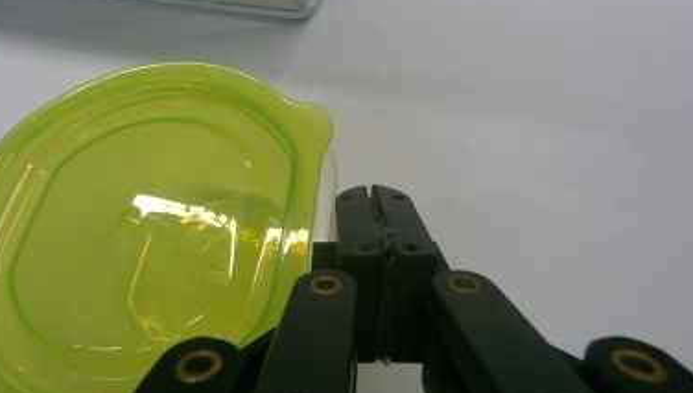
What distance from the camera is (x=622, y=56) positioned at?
18.3 centimetres

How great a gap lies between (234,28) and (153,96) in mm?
66

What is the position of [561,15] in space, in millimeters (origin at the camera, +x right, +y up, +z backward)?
(104, 88, -197)

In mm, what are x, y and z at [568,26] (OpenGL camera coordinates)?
(106, 81, -193)

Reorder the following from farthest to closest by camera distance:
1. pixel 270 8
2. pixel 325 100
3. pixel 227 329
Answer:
pixel 270 8, pixel 325 100, pixel 227 329

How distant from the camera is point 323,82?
0.196 m

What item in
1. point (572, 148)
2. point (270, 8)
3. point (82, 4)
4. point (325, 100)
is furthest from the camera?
point (82, 4)

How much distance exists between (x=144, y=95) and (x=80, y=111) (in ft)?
0.105

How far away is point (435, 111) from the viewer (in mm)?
182

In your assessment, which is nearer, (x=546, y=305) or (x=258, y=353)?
(x=258, y=353)

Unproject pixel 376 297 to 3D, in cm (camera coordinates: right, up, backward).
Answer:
(0.6, -2.0, -8.0)

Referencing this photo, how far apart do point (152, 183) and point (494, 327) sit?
0.513ft

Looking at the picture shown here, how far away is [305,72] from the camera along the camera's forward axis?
199 millimetres

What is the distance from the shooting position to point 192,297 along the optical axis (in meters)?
0.149

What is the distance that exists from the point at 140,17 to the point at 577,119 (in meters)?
0.238

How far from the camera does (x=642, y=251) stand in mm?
147

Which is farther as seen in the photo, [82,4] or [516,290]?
[82,4]

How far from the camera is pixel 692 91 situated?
0.172 metres

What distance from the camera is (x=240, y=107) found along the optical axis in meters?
0.174

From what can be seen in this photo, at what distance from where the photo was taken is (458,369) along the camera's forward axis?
62 mm

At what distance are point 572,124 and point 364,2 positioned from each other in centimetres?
12.1

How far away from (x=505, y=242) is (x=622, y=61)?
0.341ft
